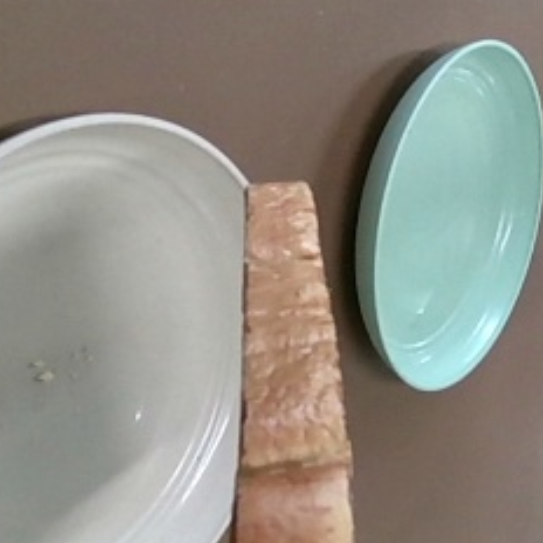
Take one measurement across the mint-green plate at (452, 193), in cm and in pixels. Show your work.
Real size ≈ 19.2 cm
Edge pixels: (418, 386), (481, 43)
Apparent size = √((481 - 418)² + (386 - 43)²) = 349 px
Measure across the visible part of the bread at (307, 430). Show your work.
Real size ≈ 1.7 cm
Edge pixels: (242, 430), (345, 430)
Apparent size = 345 - 242 = 103 px
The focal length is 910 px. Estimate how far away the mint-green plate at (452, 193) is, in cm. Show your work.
Depth = focal length · real size / apparent size = 910 · 19.2 / 349 = 50.1 cm
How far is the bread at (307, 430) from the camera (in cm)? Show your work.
Depth = focal length · real size / apparent size = 910 · 1.7 / 103 = 15.0 cm
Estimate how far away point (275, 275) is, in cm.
18.7
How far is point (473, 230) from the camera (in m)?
0.564
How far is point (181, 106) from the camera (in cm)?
34.5
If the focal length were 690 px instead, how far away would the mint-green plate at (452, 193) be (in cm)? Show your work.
Depth = focal length · real size / apparent size = 690 · 19.2 / 349 = 38.0 cm
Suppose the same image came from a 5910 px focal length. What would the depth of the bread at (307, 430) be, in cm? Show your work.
Depth = focal length · real size / apparent size = 5910 · 1.7 / 103 = 97.5 cm
